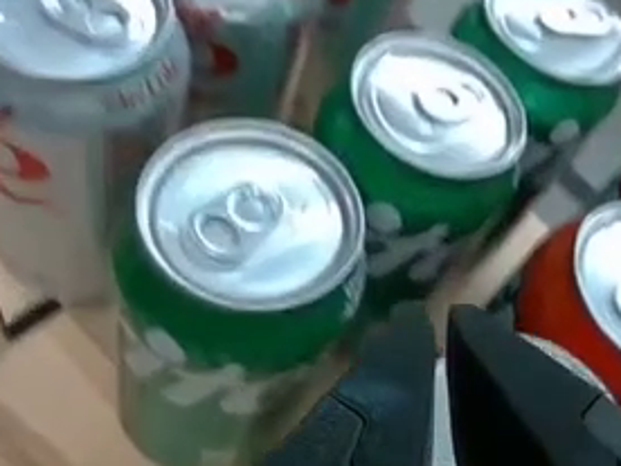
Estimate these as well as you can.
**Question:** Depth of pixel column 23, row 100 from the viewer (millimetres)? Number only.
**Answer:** 190

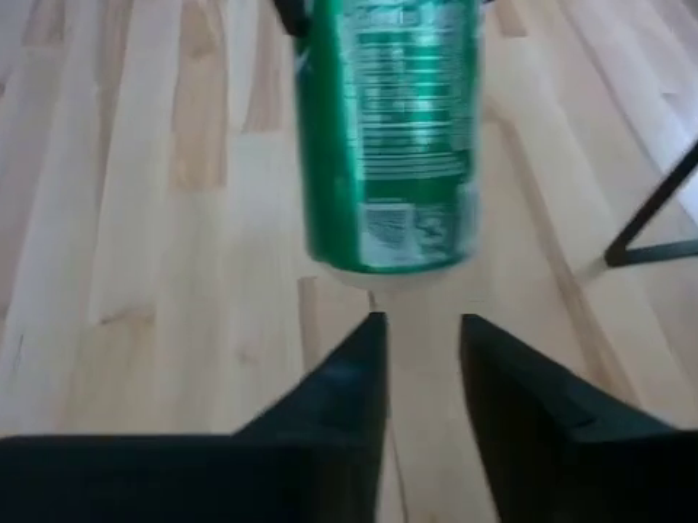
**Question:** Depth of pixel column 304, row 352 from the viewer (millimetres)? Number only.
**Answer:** 284

